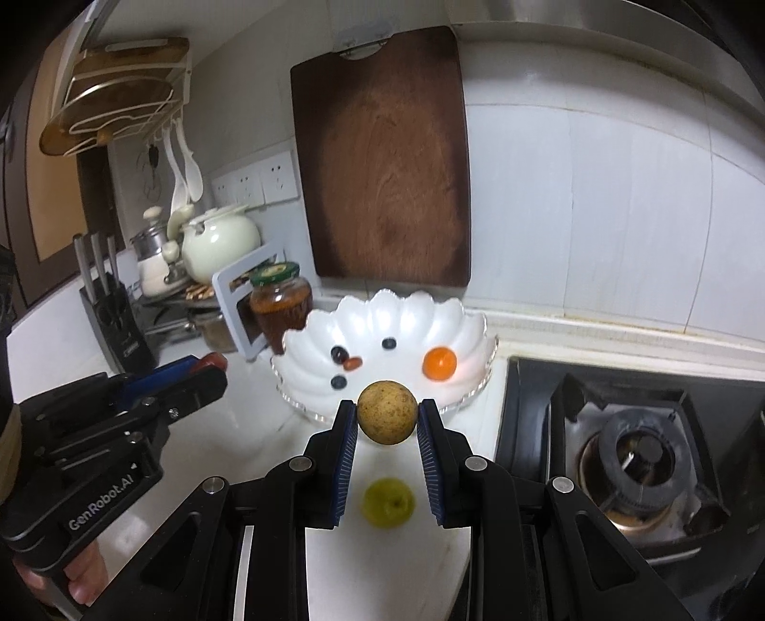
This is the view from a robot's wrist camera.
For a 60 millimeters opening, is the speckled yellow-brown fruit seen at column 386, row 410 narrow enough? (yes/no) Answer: Yes
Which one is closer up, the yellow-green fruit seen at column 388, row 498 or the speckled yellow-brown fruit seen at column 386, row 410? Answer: speckled yellow-brown fruit
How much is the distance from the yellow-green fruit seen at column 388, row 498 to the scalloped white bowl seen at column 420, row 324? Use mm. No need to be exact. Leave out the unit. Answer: 300
